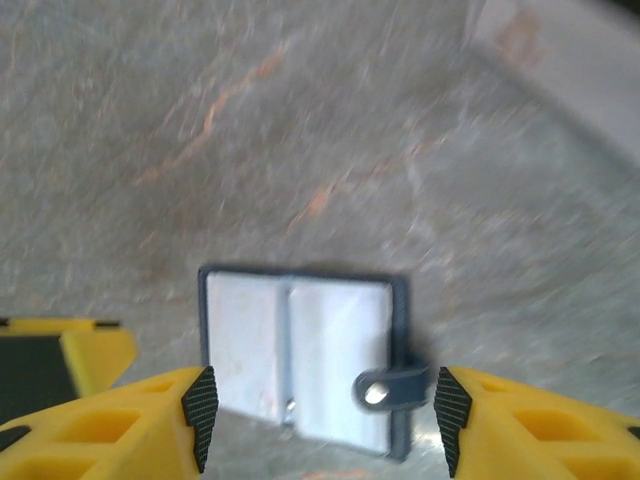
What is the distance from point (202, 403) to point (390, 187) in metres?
0.163

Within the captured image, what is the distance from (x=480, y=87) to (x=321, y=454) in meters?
0.236

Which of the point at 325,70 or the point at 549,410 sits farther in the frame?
the point at 325,70

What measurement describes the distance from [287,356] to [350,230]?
3.52 inches

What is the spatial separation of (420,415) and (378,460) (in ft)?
0.139

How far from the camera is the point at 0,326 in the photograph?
22.9 cm

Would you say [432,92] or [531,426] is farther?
[432,92]

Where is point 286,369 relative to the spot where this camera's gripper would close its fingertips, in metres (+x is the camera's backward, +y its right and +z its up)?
(-0.155, -0.024, -0.049)

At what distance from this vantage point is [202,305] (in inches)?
11.53

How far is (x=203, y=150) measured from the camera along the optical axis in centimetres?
29.3

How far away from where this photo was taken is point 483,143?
0.195m

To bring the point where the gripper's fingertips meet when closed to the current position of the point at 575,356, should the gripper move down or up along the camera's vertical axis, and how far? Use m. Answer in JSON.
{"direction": "down", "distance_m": 0.020}

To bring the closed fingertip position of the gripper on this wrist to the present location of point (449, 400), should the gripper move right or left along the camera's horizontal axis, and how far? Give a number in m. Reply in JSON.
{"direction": "right", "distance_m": 0.027}

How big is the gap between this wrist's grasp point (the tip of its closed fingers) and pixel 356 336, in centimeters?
13.2

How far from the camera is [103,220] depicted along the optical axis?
361mm

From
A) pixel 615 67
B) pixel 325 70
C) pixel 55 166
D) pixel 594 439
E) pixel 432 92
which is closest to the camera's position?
pixel 594 439

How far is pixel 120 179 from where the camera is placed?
345 millimetres

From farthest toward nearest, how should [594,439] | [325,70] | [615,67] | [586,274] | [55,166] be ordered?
[55,166], [325,70], [586,274], [615,67], [594,439]

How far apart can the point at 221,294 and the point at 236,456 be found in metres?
0.124

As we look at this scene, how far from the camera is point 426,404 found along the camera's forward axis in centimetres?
21.3

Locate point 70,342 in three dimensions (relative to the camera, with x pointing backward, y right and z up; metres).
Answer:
(-0.167, -0.110, -0.046)

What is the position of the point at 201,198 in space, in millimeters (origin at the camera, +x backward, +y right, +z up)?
(-296, -93, 29)

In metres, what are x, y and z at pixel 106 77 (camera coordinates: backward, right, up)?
(-0.351, -0.197, 0.144)

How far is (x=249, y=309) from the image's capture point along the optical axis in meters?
0.260

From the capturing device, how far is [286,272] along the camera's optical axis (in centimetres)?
25.8

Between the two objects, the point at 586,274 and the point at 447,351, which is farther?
the point at 447,351

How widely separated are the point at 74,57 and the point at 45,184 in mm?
135
